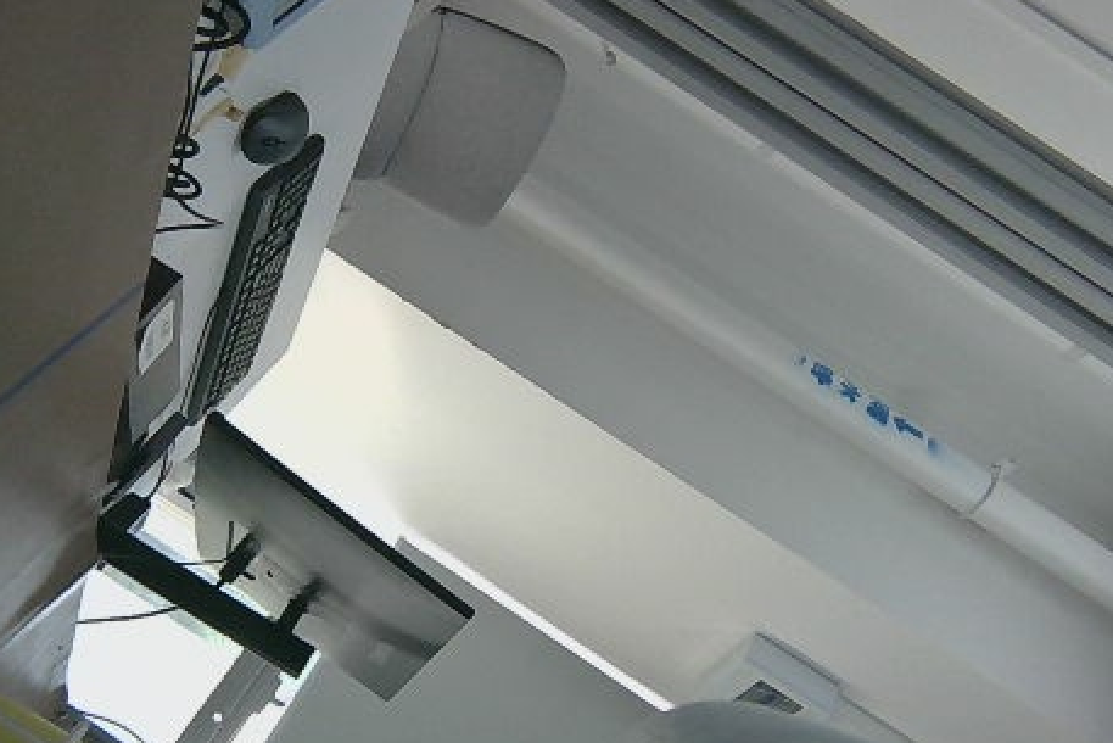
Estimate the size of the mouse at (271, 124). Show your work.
Actual size: about 6.4 cm
Edges: (260, 102), (289, 159)
Apparent size = sqrt((289 - 260)^2 + (159 - 102)^2) = 64 px
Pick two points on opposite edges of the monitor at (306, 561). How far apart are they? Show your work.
Actual size: about 31.7 cm
Edges: (195, 478), (433, 657)
Apparent size = sqrt((433 - 195)^2 + (657 - 478)^2) = 298 px
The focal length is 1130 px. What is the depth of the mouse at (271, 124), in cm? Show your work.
Depth = focal length * actual size / apparent size = 1130 * 6.4 / 64 = 113.0 cm
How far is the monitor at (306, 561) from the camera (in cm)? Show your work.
Depth = focal length * actual size / apparent size = 1130 * 31.7 / 298 = 120.2 cm
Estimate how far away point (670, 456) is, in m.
2.479
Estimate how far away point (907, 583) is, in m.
2.508
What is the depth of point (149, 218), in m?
0.758
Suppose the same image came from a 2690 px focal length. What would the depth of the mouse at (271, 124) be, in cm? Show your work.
Depth = focal length * actual size / apparent size = 2690 * 6.4 / 64 = 269.0 cm
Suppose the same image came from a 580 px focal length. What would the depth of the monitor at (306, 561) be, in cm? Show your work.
Depth = focal length * actual size / apparent size = 580 * 31.7 / 298 = 61.7 cm
